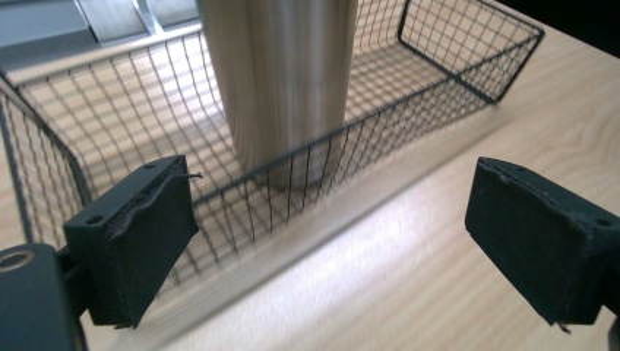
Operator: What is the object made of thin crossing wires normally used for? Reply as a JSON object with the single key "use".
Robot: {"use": "holding and storing items"}
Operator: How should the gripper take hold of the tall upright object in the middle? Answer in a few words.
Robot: Grip its sides firmly and lift straight up.
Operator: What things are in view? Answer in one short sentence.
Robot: A shiny metal cylinder stands in a black wire basket on a light wood-look surface, with dark gripper fingers in front and grey metallic parts behind.
Operator: Need depth of the point seen at 281,88 from the camera.
Robot: From the lens, the point seen at 281,88 is about 17.9 cm away.
